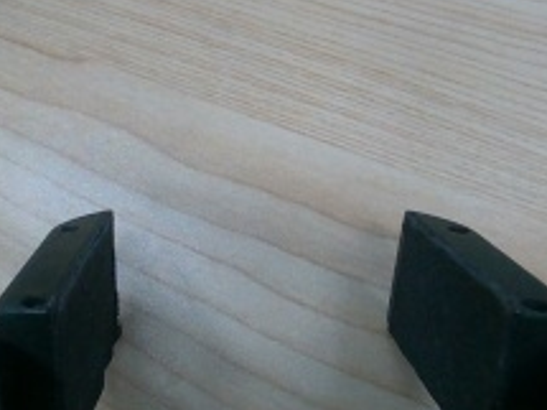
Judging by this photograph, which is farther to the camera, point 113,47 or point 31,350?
point 113,47

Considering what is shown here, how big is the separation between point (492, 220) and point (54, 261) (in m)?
0.094

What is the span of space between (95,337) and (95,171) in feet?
0.185

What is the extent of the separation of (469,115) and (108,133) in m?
0.087

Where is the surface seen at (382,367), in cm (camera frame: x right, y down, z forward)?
(2.0, 3.1, 10.5)

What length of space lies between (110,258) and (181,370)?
0.093 ft

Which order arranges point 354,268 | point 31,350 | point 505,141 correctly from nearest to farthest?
point 31,350 → point 354,268 → point 505,141

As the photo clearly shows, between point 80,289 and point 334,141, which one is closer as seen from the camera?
point 80,289

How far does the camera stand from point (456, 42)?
157mm

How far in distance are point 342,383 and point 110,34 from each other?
0.108m

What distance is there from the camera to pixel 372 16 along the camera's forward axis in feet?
0.524

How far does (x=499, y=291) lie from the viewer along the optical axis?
7.1 cm

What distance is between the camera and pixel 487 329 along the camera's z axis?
0.071 meters

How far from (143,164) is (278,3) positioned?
2.59 inches

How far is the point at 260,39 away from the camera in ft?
0.496

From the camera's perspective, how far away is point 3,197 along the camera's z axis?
11.7 centimetres

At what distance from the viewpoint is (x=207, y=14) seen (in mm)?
156

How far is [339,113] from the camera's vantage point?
0.457 ft

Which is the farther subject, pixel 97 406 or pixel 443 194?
pixel 443 194

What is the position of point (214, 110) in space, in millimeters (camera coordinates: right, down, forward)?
(-15, -23, 136)

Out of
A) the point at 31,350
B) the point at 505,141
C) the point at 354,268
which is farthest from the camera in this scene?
the point at 505,141

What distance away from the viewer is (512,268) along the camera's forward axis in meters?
0.077

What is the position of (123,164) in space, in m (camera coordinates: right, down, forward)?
(-0.035, -0.009, 0.125)
